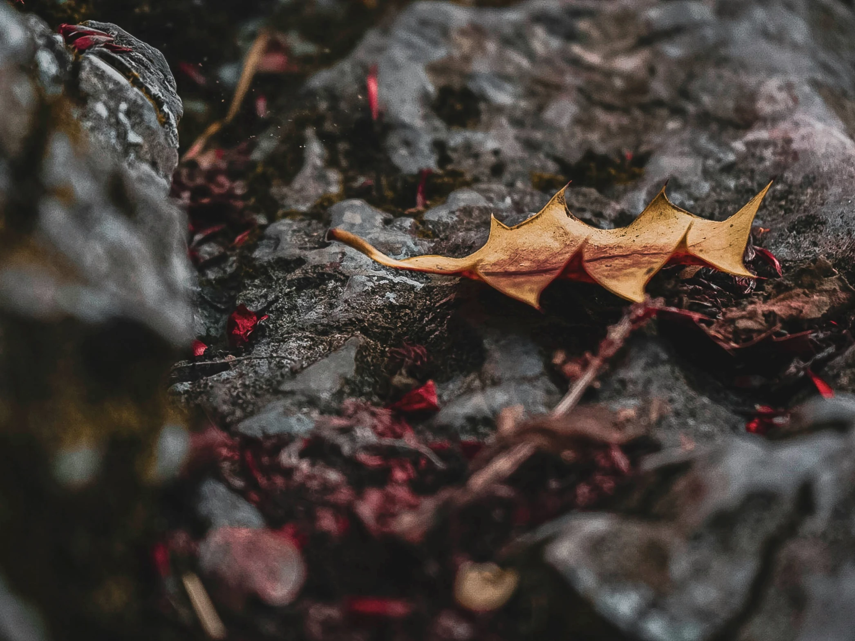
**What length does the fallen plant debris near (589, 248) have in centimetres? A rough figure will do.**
About 7 cm

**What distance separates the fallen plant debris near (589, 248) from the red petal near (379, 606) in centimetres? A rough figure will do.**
About 7 cm

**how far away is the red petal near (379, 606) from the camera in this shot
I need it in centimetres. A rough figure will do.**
About 11 cm

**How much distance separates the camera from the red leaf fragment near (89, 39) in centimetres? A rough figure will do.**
About 14 cm

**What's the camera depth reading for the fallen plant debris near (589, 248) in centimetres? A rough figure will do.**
About 14 cm

